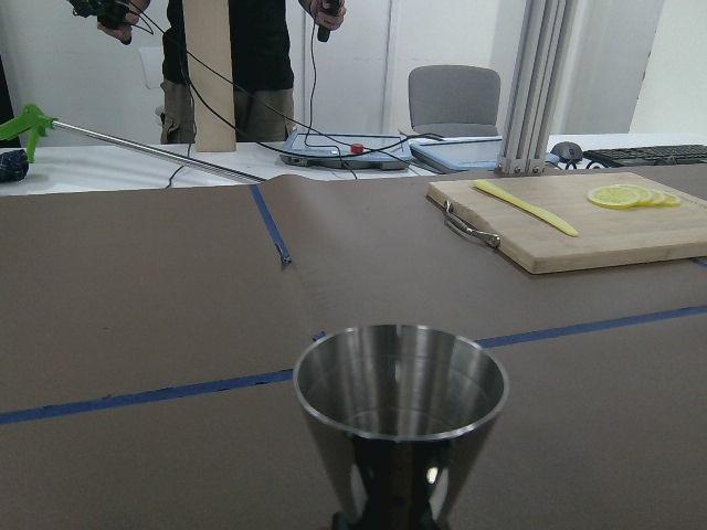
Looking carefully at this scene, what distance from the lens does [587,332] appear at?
38.7 cm

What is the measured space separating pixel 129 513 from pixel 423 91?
220.1 cm

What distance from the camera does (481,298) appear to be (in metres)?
0.43

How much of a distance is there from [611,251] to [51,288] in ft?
1.62

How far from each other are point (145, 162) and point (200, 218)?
65.1 cm

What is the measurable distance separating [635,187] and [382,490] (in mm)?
605

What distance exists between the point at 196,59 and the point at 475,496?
1.13 m

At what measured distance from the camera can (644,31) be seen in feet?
7.43

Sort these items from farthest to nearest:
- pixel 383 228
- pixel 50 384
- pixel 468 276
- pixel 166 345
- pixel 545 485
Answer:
pixel 383 228 → pixel 468 276 → pixel 166 345 → pixel 50 384 → pixel 545 485

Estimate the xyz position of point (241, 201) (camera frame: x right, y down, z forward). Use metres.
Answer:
(-0.135, -0.080, 0.615)

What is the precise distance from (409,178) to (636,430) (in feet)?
1.62

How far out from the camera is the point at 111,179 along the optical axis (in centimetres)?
100.8

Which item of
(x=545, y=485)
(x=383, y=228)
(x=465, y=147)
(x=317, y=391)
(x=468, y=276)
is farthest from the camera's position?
(x=465, y=147)

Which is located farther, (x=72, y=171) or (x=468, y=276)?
(x=72, y=171)

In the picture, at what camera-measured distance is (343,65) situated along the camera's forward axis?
2.54 m

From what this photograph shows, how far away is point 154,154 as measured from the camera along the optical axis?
38.97 inches

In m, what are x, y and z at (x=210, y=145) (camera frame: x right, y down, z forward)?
(-0.339, -0.290, 1.212)

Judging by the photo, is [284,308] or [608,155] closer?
[284,308]

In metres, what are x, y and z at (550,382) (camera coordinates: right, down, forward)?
(0.127, 0.074, 0.332)

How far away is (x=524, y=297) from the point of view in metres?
0.43

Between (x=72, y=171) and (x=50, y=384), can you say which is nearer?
(x=50, y=384)

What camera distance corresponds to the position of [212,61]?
1.15m

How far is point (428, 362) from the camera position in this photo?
0.714ft
